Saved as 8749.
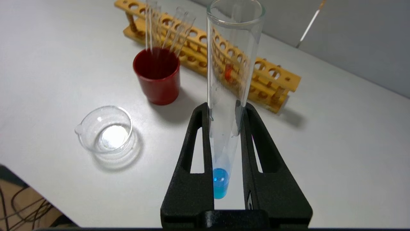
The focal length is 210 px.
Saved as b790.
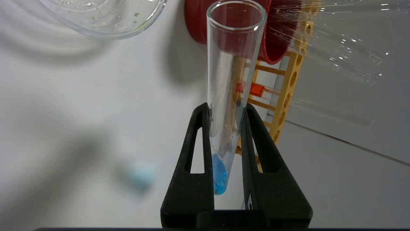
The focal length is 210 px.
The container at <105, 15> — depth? 5.8 inches
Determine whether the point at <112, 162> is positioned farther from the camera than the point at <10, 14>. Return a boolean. true
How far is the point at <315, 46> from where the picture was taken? 17.2 inches
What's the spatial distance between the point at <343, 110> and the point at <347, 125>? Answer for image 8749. 1.5 inches
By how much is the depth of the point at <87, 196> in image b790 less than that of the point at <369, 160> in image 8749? 8.5 inches
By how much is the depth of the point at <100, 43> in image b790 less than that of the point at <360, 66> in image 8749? 13.1 inches
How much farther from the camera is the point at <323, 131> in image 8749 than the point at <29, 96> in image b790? 11.7 inches
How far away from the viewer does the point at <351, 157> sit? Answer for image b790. 17.4 inches
